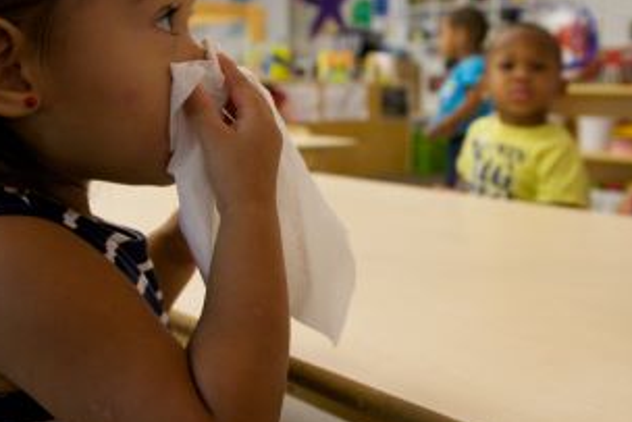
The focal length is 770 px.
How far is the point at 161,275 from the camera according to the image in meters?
0.72

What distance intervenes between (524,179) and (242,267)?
5.23ft

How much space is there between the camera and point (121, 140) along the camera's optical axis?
1.72 feet

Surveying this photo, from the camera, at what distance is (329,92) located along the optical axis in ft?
12.2

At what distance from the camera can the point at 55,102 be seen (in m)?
0.52

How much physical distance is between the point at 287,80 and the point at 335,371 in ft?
11.7

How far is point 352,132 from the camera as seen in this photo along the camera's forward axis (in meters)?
3.72

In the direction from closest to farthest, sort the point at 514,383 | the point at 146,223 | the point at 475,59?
the point at 514,383
the point at 146,223
the point at 475,59

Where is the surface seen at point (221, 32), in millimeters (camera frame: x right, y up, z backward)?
(-931, 1785, -7757)

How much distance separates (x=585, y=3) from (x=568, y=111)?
434 centimetres

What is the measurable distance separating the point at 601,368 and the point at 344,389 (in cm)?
20

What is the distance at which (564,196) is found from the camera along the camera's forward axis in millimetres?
1922

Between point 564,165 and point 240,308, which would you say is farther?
point 564,165

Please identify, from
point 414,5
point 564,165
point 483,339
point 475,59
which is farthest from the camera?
point 414,5

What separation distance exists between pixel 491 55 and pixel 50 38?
178cm

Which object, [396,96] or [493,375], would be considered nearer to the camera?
[493,375]

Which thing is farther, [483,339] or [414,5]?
[414,5]

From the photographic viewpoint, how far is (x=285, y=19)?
8903 mm

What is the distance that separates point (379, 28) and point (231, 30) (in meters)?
1.73

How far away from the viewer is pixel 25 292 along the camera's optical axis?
453mm

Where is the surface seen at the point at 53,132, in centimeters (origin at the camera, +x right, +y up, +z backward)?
(-17, 5, -53)

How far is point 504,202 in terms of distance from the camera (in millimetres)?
1329

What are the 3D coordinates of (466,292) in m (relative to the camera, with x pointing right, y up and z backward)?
(0.16, -0.08, -0.78)
